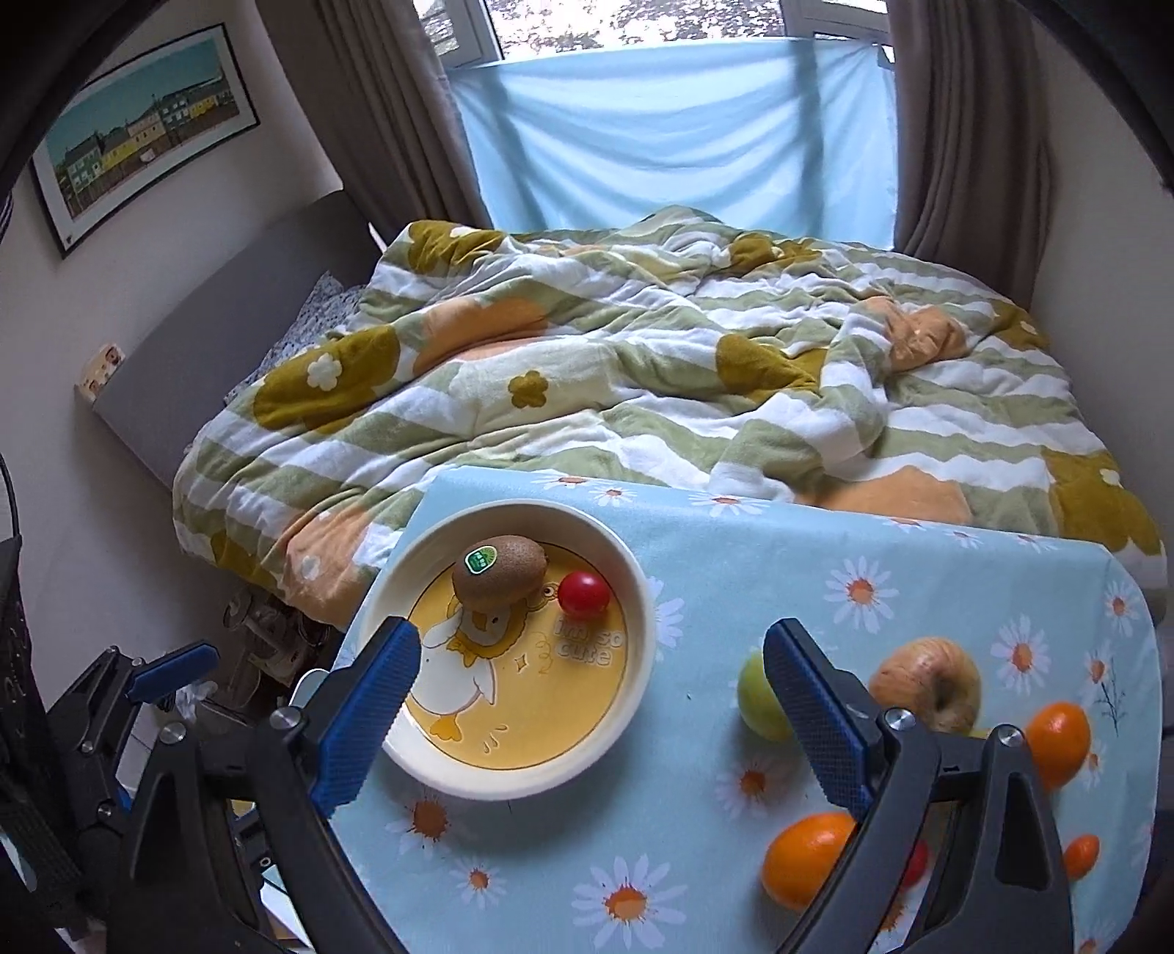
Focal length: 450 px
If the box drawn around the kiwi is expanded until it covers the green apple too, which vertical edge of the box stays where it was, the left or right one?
left
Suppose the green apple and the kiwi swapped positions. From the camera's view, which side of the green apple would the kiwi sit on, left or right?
right
